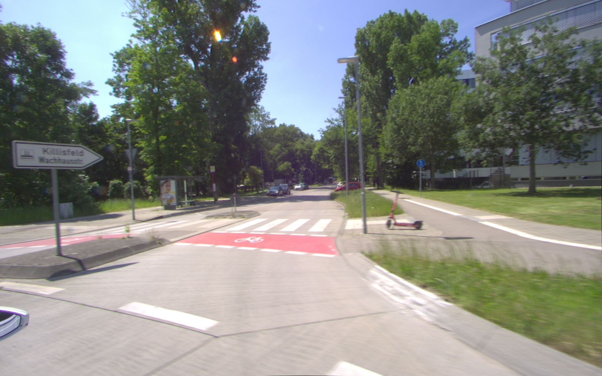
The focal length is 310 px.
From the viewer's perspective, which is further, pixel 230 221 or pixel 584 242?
pixel 230 221

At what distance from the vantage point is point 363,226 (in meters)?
11.2

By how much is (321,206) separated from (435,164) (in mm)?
28597

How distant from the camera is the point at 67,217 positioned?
1836 cm

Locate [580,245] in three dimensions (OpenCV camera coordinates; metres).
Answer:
(5.96, 1.06, 6.58)

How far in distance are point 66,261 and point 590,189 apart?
32107mm

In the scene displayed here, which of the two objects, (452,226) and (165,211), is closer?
(452,226)

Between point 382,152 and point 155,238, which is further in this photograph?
point 382,152

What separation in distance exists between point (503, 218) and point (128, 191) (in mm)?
31731

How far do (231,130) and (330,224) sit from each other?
1234 inches

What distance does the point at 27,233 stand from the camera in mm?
12493

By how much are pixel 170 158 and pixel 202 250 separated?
26020mm

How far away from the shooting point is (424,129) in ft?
105

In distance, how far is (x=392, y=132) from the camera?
34.8 m

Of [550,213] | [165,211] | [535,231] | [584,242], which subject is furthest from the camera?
[165,211]

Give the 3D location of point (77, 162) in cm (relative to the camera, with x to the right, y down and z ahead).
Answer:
(-485, -66, 668)

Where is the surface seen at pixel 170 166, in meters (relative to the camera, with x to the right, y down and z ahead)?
(-13.30, -2.68, 31.28)

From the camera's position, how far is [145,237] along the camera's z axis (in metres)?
9.53

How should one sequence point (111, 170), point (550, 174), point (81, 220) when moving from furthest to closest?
point (111, 170) > point (550, 174) > point (81, 220)

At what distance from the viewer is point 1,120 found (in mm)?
17355

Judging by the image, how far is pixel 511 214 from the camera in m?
11.3

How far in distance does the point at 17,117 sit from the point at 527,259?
25.6 m

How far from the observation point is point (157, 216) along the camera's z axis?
17.5 m
